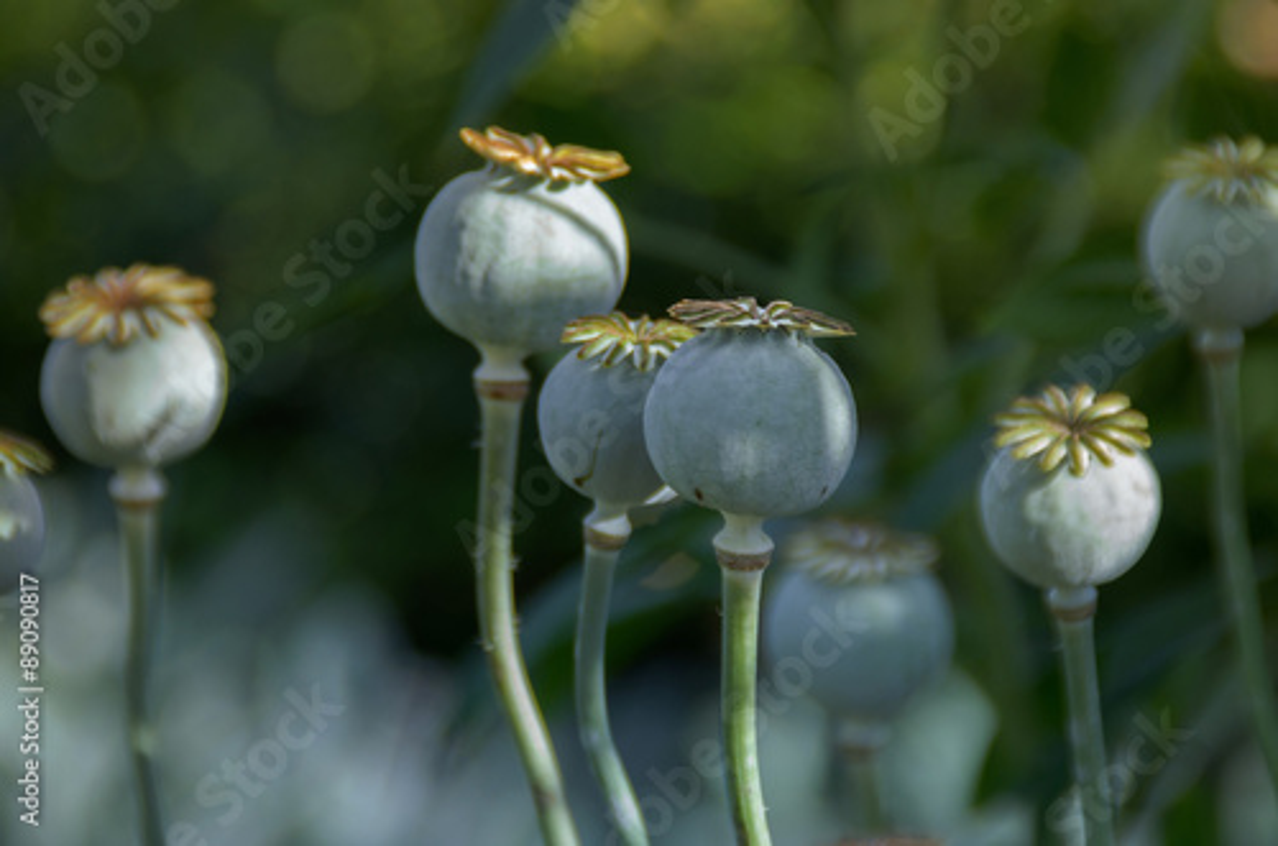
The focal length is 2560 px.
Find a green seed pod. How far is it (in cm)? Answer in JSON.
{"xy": [522, 244], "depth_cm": 50.9}
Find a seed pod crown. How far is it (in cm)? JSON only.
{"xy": [126, 305], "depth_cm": 53.2}
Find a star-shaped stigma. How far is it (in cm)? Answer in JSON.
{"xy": [757, 318], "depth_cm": 47.3}
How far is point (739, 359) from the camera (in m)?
0.469
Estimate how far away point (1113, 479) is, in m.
0.509
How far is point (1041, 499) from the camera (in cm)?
50.7
